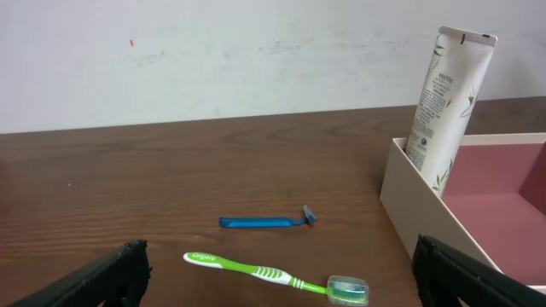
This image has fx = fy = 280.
Operator: Were the wrist camera rolled upside down about its lens axis, would the toothbrush near <345, 290> show up to the left or right of the tube near <463, 47>?
Robot: right
Operator: Measured horizontally, which is nearer the right border of the photo: the toothbrush near <345, 290> or the tube near <463, 47>?
Robot: the tube
Operator: Printing this photo line by line beginning at the top, would the toothbrush near <345, 290> start printing later than the tube near <463, 47>?
Robot: yes
Operator: Rejecting the object shown higher in the frame, which of the toothbrush near <345, 290> or the tube near <463, 47> would be chosen?
Robot: the toothbrush
